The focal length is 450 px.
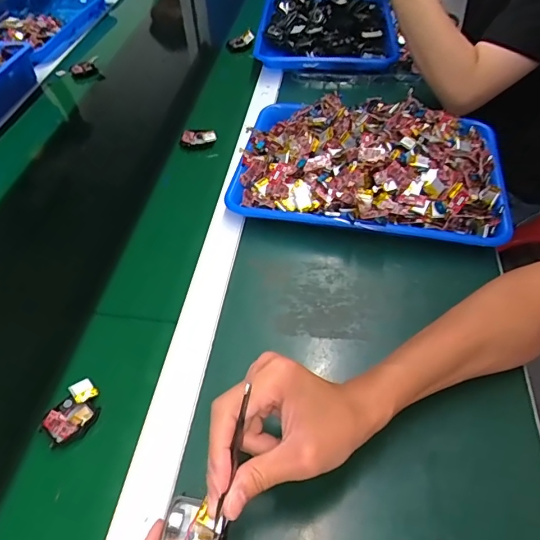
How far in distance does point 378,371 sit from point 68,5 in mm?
1128

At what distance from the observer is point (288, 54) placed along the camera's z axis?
771mm

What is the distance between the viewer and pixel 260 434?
0.32 metres

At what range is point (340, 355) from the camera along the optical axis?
1.430ft

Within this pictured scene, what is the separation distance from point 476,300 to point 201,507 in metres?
0.28

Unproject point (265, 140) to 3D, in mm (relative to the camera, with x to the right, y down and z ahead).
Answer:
(-6, -169, 587)

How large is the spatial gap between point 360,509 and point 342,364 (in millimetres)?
124

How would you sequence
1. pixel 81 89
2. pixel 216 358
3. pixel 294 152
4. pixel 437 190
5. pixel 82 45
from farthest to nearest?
pixel 82 45
pixel 81 89
pixel 294 152
pixel 437 190
pixel 216 358

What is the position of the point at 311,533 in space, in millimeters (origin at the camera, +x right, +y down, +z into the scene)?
(32, 202, 345)

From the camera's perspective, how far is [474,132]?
1.910ft

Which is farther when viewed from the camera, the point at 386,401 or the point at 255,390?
the point at 386,401

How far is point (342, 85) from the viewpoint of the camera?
0.78 meters

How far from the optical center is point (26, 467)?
382 millimetres

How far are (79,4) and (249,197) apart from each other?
824mm

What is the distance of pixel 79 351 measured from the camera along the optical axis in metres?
0.44

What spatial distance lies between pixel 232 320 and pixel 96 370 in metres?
0.14

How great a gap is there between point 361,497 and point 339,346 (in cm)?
13.5

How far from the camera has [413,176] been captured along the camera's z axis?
0.51m

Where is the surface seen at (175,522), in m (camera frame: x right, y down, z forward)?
(-0.063, 0.169, 0.301)

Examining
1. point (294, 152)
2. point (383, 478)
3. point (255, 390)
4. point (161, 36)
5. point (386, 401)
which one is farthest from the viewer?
point (161, 36)

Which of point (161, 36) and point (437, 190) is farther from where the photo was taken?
point (161, 36)

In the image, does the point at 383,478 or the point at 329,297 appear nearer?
the point at 383,478

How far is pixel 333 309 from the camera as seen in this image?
0.47 metres
